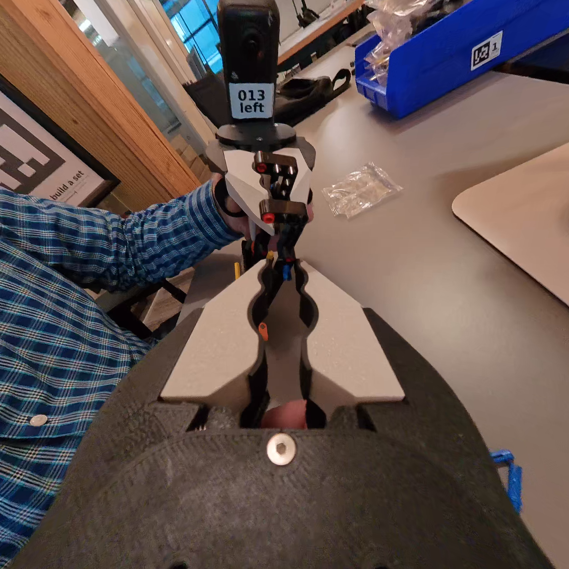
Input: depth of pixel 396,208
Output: 29.7 cm
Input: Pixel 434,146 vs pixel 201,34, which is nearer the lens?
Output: Pixel 434,146
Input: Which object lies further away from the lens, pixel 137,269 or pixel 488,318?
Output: Pixel 137,269
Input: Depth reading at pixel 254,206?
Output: 15.1 cm
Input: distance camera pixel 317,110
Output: 73.4 cm
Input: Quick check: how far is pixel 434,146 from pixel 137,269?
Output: 49.5 cm
